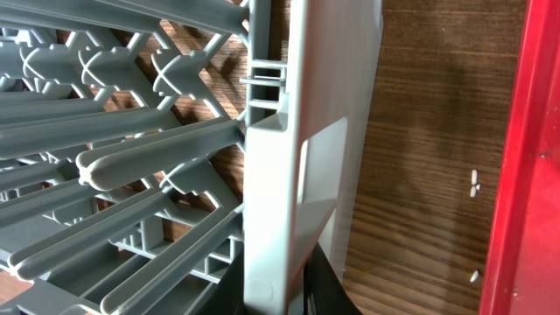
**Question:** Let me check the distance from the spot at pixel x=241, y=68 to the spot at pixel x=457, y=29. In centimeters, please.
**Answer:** ~10.4 cm

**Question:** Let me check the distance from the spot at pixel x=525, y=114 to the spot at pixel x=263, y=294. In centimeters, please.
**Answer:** ~12.6 cm

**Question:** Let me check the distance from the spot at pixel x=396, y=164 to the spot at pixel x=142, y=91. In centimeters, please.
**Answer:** ~15.6 cm

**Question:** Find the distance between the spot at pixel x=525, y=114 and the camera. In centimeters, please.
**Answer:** ~11.6 cm

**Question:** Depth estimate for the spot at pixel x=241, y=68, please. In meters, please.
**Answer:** ~0.159 m

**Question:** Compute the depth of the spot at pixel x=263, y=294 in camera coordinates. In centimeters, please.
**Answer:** ~6.8 cm

